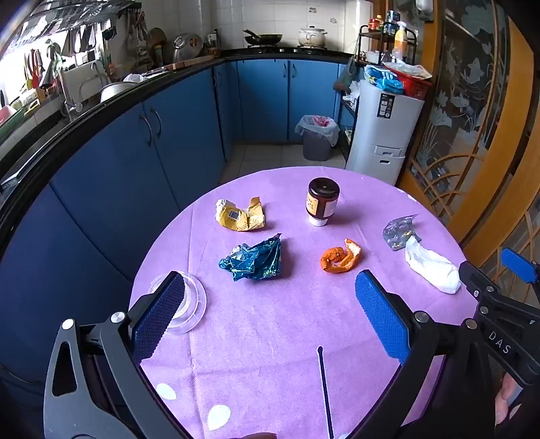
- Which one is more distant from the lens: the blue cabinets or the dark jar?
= blue cabinets
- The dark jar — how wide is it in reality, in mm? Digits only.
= 42
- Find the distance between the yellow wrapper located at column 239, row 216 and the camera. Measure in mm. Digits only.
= 308
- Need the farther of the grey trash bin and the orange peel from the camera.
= grey trash bin
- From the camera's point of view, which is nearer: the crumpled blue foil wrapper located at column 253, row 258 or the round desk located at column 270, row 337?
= round desk
